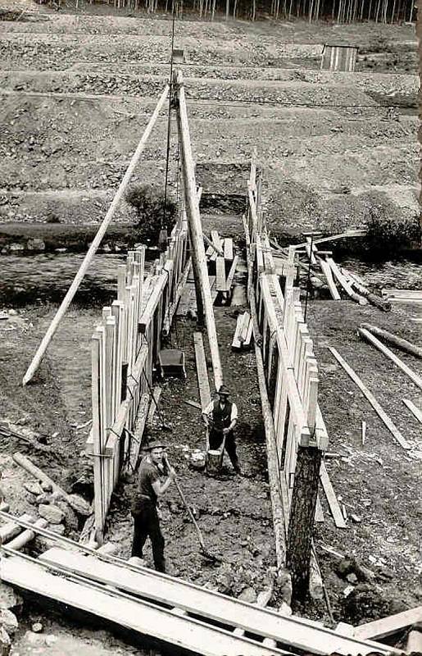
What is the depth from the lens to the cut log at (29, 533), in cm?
645.3
